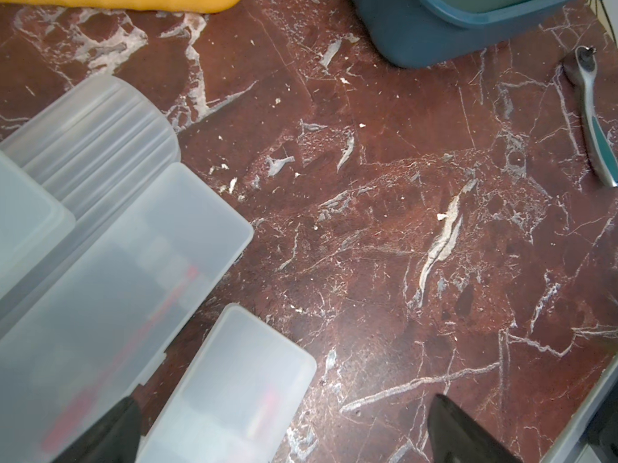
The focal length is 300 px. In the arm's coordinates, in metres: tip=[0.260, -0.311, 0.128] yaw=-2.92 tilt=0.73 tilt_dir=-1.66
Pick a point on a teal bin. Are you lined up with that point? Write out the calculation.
Teal bin: at (422, 32)
Spot straight below the gripper: (244, 361)
Gap right in the image ≈ 0.131 m
Gap up in the image ≈ 0.227 m
Image right, in the arm's axes = (cos(yaw), sin(yaw)) = (cos(-2.92), sin(-2.92)) = (-0.976, -0.220)
Image up, in the arm's axes = (-sin(yaw), cos(yaw)) = (0.220, -0.976)
Move = gap right · image right + gap up · image up = 0.131 · (-0.976, -0.220) + 0.227 · (0.220, -0.976) = (-0.078, -0.250) m
Goal = tip + move = (0.260, -0.311) + (-0.078, -0.250) = (0.182, -0.561) m
Distance to move = √((-0.078)² + (-0.250)²) = 0.262 m
Lined up (within 0.02 m)? 0.262 ≥ 0.02, so no
